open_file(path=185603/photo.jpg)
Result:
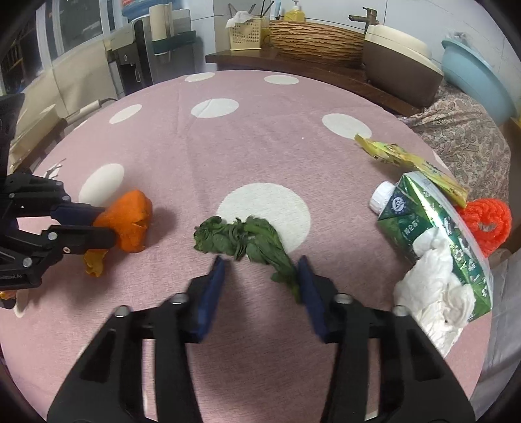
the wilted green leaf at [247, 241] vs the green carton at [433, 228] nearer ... The green carton
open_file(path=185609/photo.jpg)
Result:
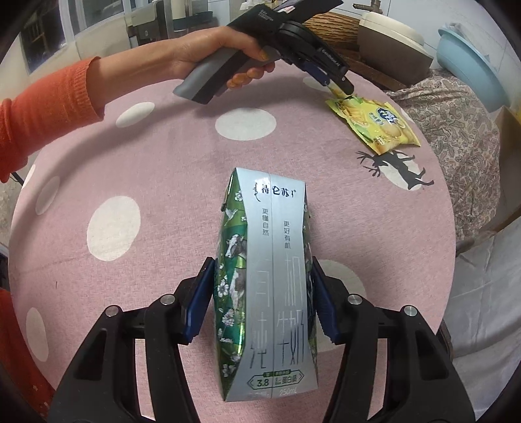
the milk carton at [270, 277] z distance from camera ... 88 mm
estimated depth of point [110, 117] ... 250 mm
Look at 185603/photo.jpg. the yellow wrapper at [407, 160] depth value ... 144 mm
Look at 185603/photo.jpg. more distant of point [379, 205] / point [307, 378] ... Point [379, 205]
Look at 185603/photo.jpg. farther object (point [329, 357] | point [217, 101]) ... Point [217, 101]
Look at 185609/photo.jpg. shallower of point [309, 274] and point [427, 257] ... Point [309, 274]
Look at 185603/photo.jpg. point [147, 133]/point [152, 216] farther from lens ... Point [147, 133]
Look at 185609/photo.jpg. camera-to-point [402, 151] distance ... 209 mm
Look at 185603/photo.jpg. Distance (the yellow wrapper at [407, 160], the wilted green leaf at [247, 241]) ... 159 mm
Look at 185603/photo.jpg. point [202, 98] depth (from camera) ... 288 mm
